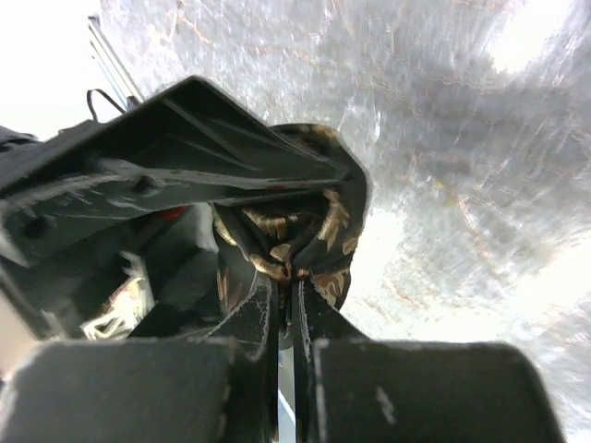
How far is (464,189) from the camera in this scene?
201 millimetres

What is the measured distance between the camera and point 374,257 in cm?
27.2

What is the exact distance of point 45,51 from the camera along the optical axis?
645 mm

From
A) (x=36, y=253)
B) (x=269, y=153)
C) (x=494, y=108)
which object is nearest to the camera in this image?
(x=36, y=253)

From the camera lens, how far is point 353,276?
29.7cm

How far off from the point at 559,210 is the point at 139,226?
206 millimetres

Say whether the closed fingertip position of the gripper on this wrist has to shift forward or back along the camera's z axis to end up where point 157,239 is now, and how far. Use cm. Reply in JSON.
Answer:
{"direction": "forward", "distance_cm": 3.8}

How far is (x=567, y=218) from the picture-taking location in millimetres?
167

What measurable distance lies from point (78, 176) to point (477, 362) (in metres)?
0.117

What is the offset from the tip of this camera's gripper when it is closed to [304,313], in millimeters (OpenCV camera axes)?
(5, 3, -56)

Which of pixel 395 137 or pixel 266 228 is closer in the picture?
pixel 266 228

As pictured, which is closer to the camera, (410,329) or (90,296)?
(90,296)

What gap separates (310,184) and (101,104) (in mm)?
651

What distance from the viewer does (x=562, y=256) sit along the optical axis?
173mm

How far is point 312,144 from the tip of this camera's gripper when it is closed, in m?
0.057

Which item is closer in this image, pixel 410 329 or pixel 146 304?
pixel 146 304

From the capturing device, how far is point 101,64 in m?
0.673

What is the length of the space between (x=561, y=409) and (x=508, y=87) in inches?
6.85

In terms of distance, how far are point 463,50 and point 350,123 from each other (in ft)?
0.283

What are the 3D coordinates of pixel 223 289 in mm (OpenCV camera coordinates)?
(-32, 31, 167)

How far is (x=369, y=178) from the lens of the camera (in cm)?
25.3

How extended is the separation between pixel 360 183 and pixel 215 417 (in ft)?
0.401

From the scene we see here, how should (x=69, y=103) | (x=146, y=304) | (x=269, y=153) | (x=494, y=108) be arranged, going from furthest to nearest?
(x=69, y=103) → (x=146, y=304) → (x=494, y=108) → (x=269, y=153)

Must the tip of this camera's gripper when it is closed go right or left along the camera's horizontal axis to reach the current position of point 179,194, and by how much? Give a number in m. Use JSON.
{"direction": "left", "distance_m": 0.039}

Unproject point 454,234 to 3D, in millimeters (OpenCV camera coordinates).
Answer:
(96, 8, 215)

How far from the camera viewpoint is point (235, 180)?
13.4cm

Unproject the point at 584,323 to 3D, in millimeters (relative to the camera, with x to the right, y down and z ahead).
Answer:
(142, 49, 174)
